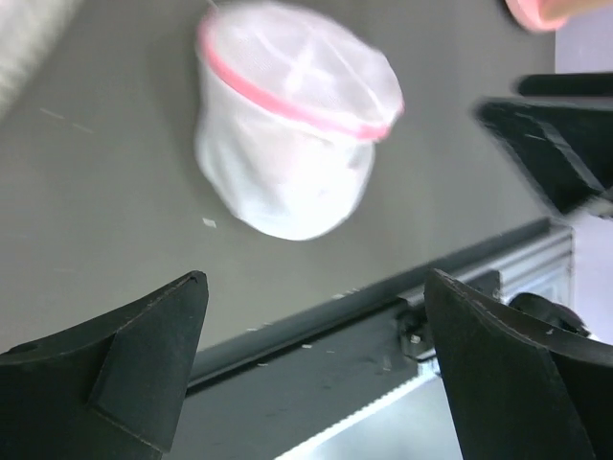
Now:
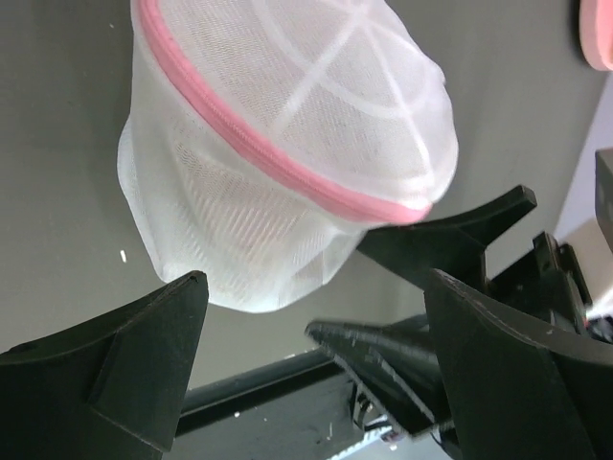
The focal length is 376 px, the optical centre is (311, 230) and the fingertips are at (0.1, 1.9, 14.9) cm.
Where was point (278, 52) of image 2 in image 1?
[277, 59]
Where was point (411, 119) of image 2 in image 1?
[360, 84]
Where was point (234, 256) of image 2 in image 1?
[281, 191]
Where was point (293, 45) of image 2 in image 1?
[283, 54]
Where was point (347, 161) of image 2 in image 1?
[331, 106]
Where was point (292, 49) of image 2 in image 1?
[283, 56]
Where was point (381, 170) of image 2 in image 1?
[351, 108]
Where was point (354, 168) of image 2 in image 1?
[336, 110]
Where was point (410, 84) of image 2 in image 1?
[356, 66]
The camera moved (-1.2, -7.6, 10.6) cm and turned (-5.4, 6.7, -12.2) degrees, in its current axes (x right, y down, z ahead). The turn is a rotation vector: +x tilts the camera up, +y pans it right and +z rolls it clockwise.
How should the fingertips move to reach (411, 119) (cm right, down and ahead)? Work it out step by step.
Same point in image 1: (360, 84)
Lens distortion: small
Corrected for the turn = (360, 84) rotated by (5.4, -6.7, 12.2) degrees = (351, 54)
Shift in y = 54 - 119 = -65 px
Pixels from centre = 54 - 230 = -176 px
Depth = (focal length · move down - pixels from centre · move ahead) / shift = (376 · (-7.6) - (-176) · 10.6) / (-65) = (-2857.6 - (-1865.6)) / (-65) = -992 / (-65) = 15.3 cm
Right of the camera = (x - centre x) · depth / focal length = (411 - 311) · 15.3 / 376 = 4.1 cm
Down from the camera = (y - centre y) · depth / focal length = (119 - 230) · 15.3 / 376 = -4.5 cm
Offset = (right, down, depth) - fingertips = (4.1, -4.5, 15.3) - (0.1, 1.9, 14.9) = (4.0, -6.4, 0.4) cm
Would closing now pinch that exact spot? no
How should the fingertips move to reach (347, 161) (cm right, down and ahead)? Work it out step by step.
Same point in image 1: (331, 106)
Lens distortion: small
Corrected for the turn = (331, 106) rotated by (5.4, -6.7, 12.2) degrees = (318, 69)
Shift in y = 69 - 161 = -92 px
Pixels from centre = 69 - 230 = -161 px
Depth = (focal length · move down - pixels from centre · move ahead) / shift = (376 · (-7.6) - (-161) · 10.6) / (-92) = (-2857.6 - (-1706.6)) / (-92) = -1151 / (-92) = 12.5 cm
Right of the camera = (x - centre x) · depth / focal length = (347 - 311) · 12.5 / 376 = 1.2 cm
Down from the camera = (y - centre y) · depth / focal length = (161 - 230) · 12.5 / 376 = -2.3 cm
Offset = (right, down, depth) - fingertips = (1.2, -2.3, 12.5) - (0.1, 1.9, 14.9) = (1.1, -4.2, -2.4) cm
Would closing now pinch that exact spot? no
